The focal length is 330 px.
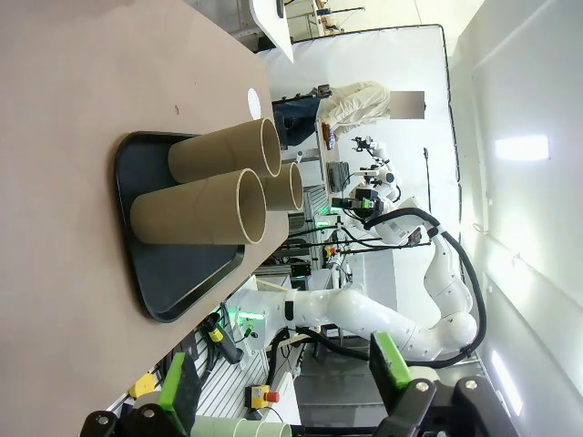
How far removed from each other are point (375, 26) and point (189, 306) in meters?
4.316

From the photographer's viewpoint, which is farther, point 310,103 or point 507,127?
point 507,127

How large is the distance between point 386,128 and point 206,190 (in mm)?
3339

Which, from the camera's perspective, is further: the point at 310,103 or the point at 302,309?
the point at 310,103

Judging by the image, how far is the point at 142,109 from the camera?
421mm

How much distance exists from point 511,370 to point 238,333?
3.377 meters

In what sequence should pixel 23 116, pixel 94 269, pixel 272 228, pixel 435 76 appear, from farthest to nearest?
pixel 435 76, pixel 272 228, pixel 94 269, pixel 23 116

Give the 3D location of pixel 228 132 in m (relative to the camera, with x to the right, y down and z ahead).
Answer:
(-0.080, -0.130, 0.443)

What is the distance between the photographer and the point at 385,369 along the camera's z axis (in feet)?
0.356

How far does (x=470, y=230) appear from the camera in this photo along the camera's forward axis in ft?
12.191

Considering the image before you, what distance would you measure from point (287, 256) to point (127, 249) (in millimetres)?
2167

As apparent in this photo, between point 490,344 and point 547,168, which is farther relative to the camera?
point 490,344

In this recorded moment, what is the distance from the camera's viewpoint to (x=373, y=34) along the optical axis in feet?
10.154

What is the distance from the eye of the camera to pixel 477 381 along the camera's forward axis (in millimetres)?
89

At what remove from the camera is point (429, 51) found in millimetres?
3042

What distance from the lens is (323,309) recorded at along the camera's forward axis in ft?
2.913

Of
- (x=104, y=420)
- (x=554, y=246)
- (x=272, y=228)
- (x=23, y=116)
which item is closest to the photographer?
(x=104, y=420)

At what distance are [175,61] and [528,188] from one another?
3.070 meters

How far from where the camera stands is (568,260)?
5.912ft

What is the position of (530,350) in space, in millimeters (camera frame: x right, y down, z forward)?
(2316, 1177, 2355)

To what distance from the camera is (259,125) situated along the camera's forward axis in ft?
1.400

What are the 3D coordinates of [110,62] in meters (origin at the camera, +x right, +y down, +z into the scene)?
(-0.224, -0.209, 0.346)

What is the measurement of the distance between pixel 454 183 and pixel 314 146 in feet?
6.195
